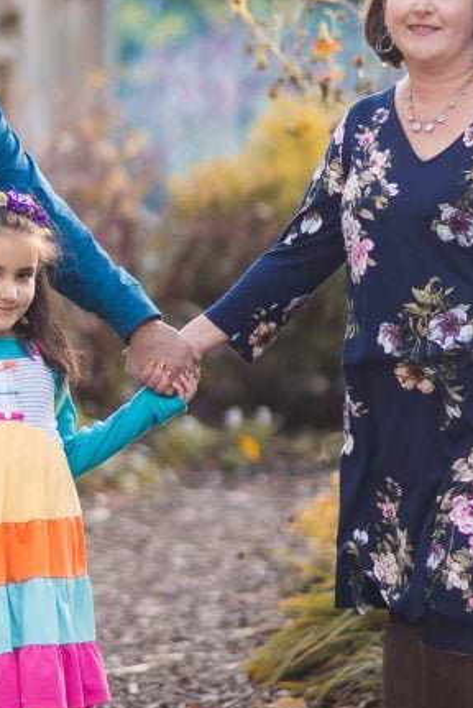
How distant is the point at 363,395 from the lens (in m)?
4.31

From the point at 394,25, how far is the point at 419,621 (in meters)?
1.27

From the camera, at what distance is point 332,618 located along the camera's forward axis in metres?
6.20

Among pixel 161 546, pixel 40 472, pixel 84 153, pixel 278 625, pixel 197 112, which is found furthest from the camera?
pixel 197 112

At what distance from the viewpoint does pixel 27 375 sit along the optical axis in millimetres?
4194

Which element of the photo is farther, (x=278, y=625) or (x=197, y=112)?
(x=197, y=112)

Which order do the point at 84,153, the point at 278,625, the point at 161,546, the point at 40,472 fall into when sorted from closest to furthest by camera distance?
the point at 40,472 → the point at 278,625 → the point at 161,546 → the point at 84,153

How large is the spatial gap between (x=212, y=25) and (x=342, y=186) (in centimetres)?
824

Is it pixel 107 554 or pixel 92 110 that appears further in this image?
pixel 92 110

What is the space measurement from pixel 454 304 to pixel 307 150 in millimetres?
5976

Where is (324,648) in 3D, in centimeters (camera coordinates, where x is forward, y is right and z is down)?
(608, 26, 89)

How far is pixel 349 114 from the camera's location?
4.36 metres

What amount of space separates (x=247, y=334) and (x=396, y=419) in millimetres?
484

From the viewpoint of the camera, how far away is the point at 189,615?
7.15 metres

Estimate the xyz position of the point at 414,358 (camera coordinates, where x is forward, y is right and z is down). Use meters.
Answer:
(4.17, 0.37, 0.01)

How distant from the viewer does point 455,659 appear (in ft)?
13.9

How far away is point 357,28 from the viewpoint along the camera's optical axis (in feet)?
35.9

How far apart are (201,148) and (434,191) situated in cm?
847

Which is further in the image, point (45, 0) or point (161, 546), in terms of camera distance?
point (45, 0)

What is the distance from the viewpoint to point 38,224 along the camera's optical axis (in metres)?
4.20

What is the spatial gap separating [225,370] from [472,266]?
5.92 metres

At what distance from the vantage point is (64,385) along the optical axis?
171 inches

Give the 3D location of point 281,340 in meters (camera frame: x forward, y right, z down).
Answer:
(9.79, 0.22, -0.07)
